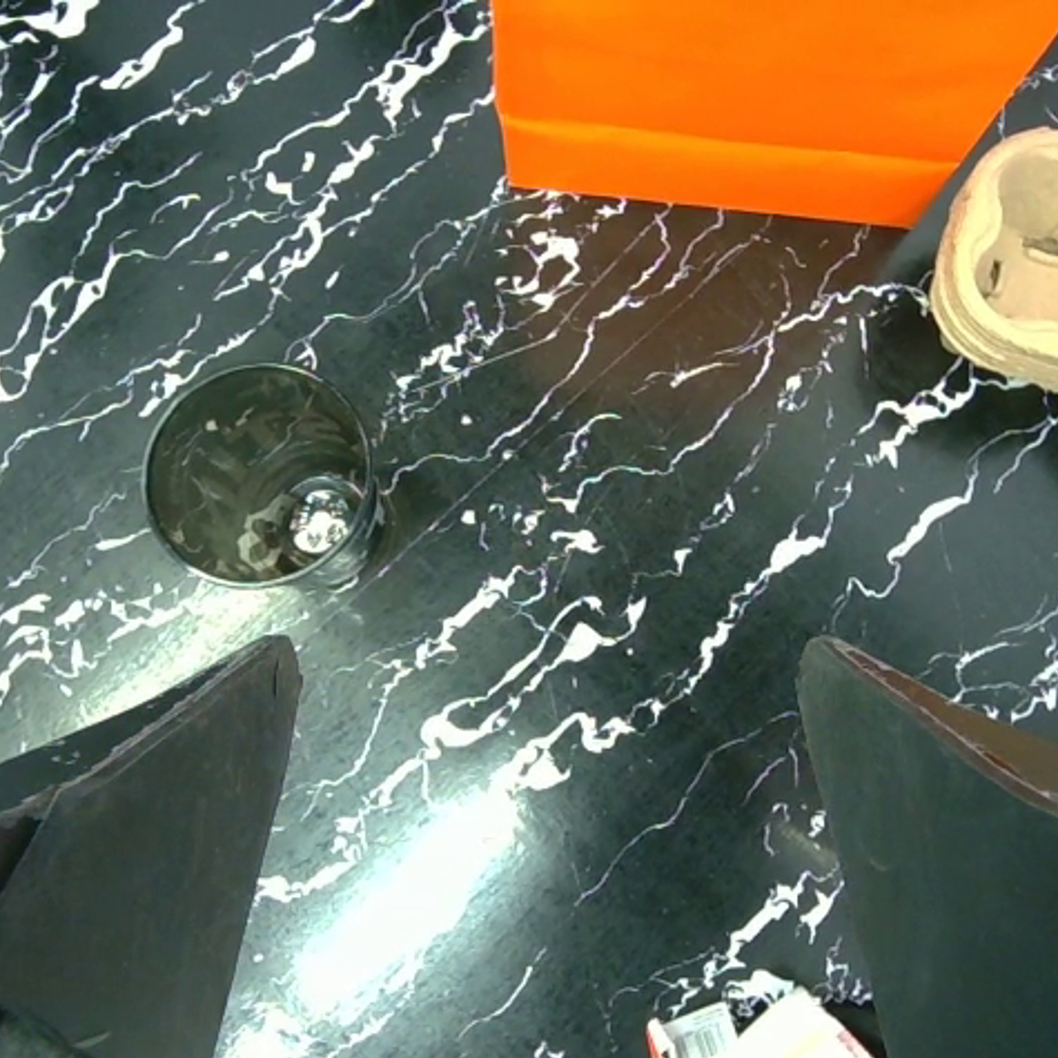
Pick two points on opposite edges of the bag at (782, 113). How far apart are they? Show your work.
Real span ~ 21.1 cm
Edges: (500, 113), (994, 113)
Apparent span = 994 - 500 = 494 px
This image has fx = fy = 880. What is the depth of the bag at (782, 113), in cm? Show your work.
Distance = focal length * real span / apparent span = 880 * 21.1 / 494 = 37.6 cm
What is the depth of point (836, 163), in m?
0.40
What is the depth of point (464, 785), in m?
0.40
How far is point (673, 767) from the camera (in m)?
0.40
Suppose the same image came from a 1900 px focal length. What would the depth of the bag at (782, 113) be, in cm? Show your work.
Distance = focal length * real span / apparent span = 1900 * 21.1 / 494 = 81.2 cm
